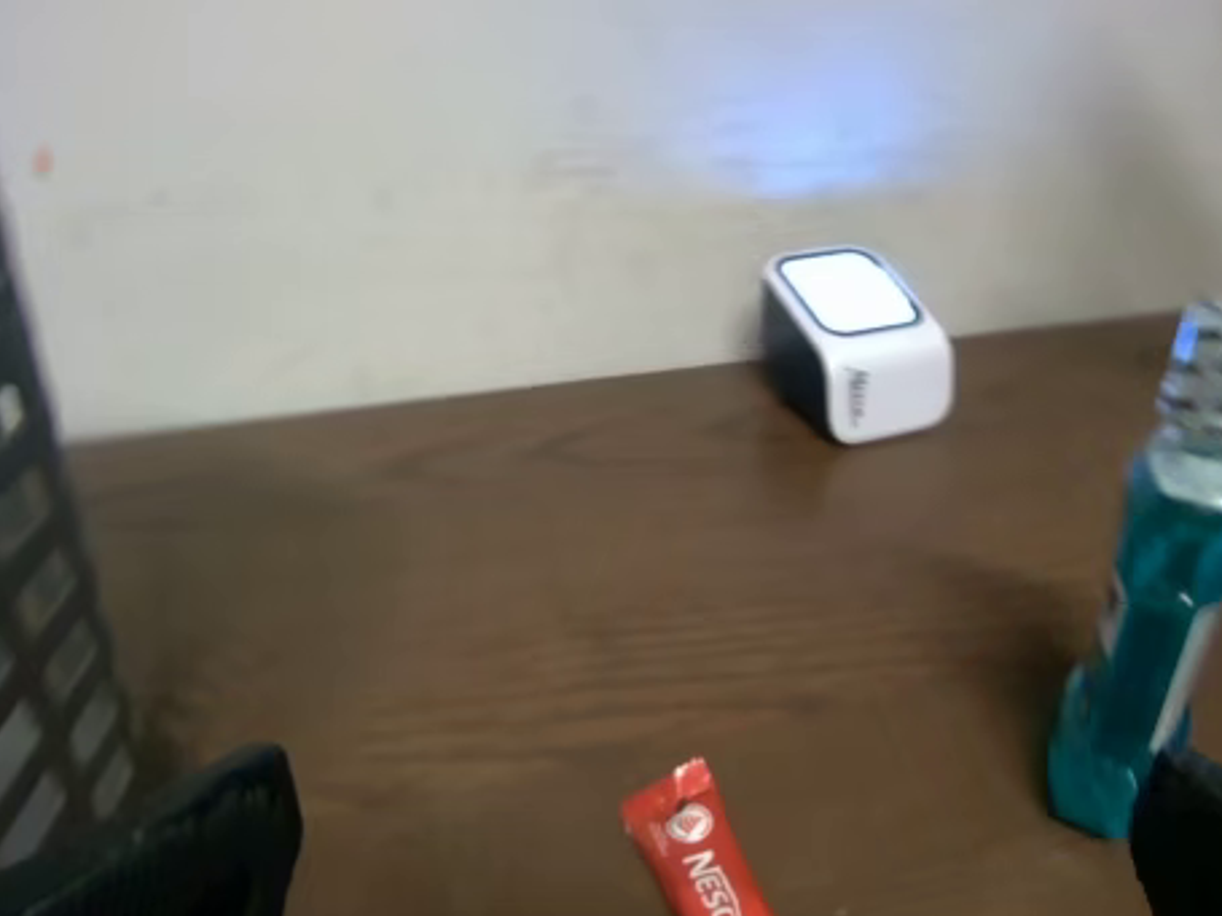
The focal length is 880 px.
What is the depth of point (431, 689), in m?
0.356
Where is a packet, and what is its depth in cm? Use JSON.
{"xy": [678, 820], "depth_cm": 28.5}
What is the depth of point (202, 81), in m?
0.486
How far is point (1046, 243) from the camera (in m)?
0.675
